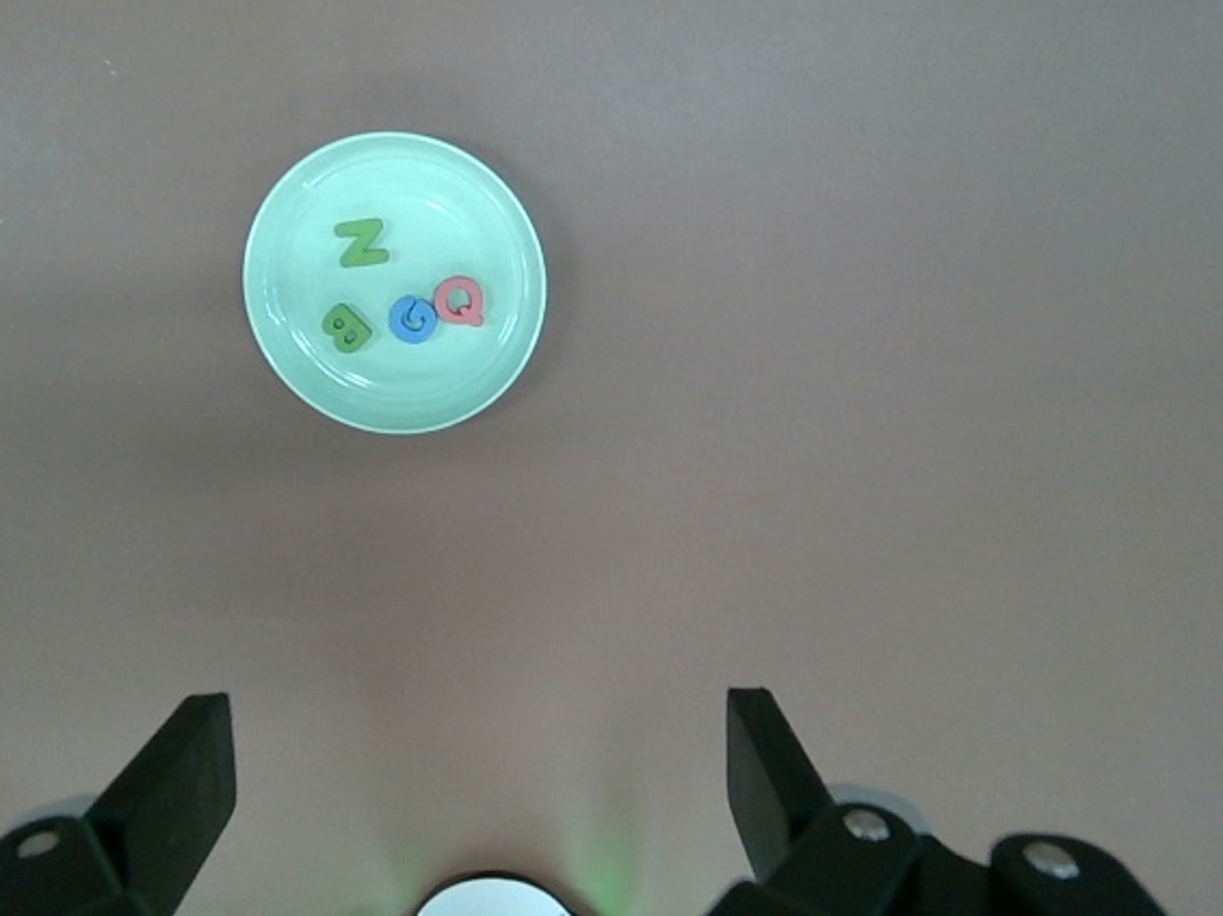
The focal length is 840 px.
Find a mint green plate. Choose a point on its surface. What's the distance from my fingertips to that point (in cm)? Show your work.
Where the fingertips would meet: at (479, 704), depth ≈ 16.4 cm
Mint green plate: at (384, 217), depth ≈ 55.7 cm
Forward = object depth − fingertip depth = 55.7 − 16.4 = 39.3 cm
Right of the fingertips ≈ -8.9 cm
Down from the fingertips ≈ -18.1 cm
Total distance = √(forward² + right² + down²) = √(39.3² + (-8.9)² + (-18.1)²) = 44.2 cm
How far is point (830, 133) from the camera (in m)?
0.55
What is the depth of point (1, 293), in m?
0.57
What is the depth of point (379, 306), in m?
0.57
